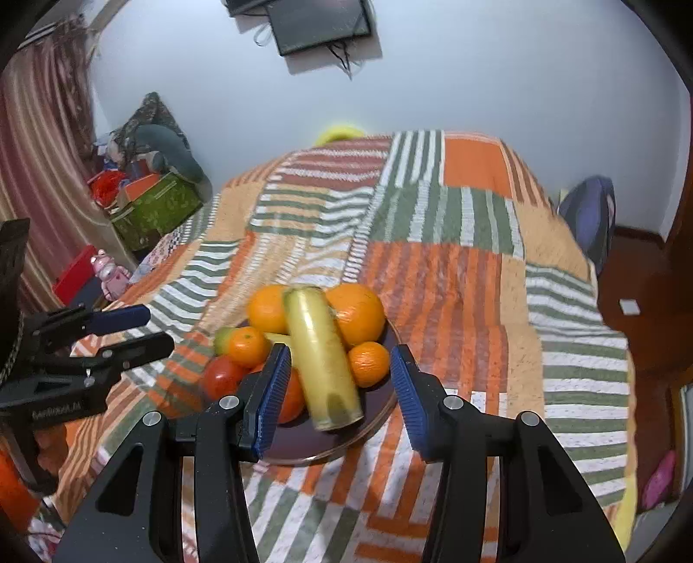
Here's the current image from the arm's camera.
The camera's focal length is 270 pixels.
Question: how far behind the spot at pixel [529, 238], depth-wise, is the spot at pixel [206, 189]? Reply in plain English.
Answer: The depth of the spot at pixel [206, 189] exceeds that of the spot at pixel [529, 238] by 46.8 in.

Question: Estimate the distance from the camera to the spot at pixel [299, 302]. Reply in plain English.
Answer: The spot at pixel [299, 302] lies at roughly 7.8 in from the camera.

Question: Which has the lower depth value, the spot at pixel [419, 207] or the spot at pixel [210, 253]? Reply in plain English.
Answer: Of the spot at pixel [419, 207] and the spot at pixel [210, 253], the lower depth value goes to the spot at pixel [419, 207].

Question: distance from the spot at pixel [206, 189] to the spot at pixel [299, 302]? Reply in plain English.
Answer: The spot at pixel [206, 189] and the spot at pixel [299, 302] sit about 64.3 in from each other.

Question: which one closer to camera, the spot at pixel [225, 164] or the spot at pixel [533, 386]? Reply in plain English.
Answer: Weighing the spot at pixel [225, 164] against the spot at pixel [533, 386] for camera distance, the nearer is the spot at pixel [533, 386].

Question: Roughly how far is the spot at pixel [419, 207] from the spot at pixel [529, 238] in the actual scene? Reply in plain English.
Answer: Measured in 3D, the distance from the spot at pixel [419, 207] to the spot at pixel [529, 238] is 6.2 in.

